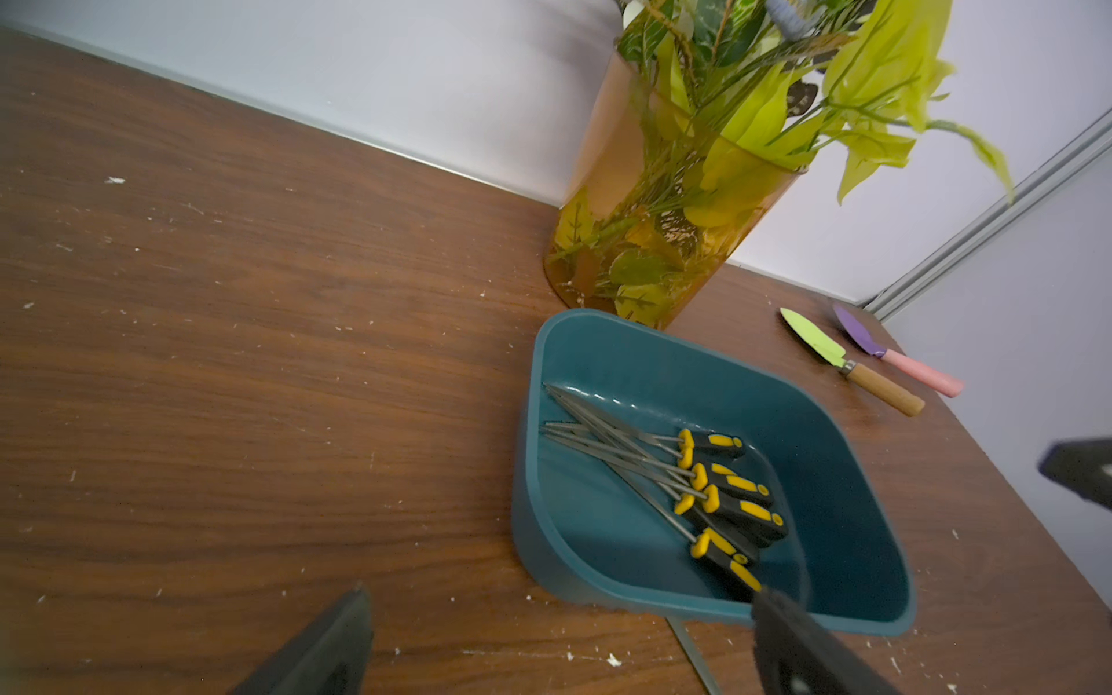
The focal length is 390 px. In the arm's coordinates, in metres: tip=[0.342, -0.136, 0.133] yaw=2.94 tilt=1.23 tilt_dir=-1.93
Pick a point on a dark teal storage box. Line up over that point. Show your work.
Dark teal storage box: at (600, 551)
Where the gripper would land: (457, 669)
Error right in the picture ≈ 0.075 m
Error up in the picture ≈ 0.056 m
Picture right, in the arm's axes = (cos(yaw), sin(yaw)) = (cos(2.94), sin(2.94)) = (-0.980, 0.200)
Picture up, in the arm's axes = (-sin(yaw), cos(yaw)) = (-0.200, -0.980)
Move = error right * picture right + error up * picture up = 0.075 * (-0.980, 0.200) + 0.056 * (-0.200, -0.980) = (-0.085, -0.040) m
Target = tip + move = (0.342, -0.136) + (-0.085, -0.040) = (0.257, -0.176) m
Length of the move = sqrt((-0.085)^2 + (-0.040)^2) = 0.094 m
Lined up to begin with (within 0.02 m)? 0.094 >= 0.02, so no
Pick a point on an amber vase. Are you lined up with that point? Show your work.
Amber vase: at (669, 196)
Where the gripper would land: (457, 669)
Error right in the picture ≈ 0.088 m
Error up in the picture ≈ 0.256 m
Picture right, in the arm's axes = (cos(yaw), sin(yaw)) = (cos(2.94), sin(2.94)) = (-0.980, 0.200)
Picture up, in the arm's axes = (-sin(yaw), cos(yaw)) = (-0.200, -0.980)
Move = error right * picture right + error up * picture up = 0.088 * (-0.980, 0.200) + 0.256 * (-0.200, -0.980) = (-0.137, -0.233) m
Target = tip + move = (0.342, -0.136) + (-0.137, -0.233) = (0.205, -0.369) m
Length of the move = sqrt((-0.137)^2 + (-0.233)^2) = 0.270 m
Lined up (within 0.02 m)? 0.270 >= 0.02, so no
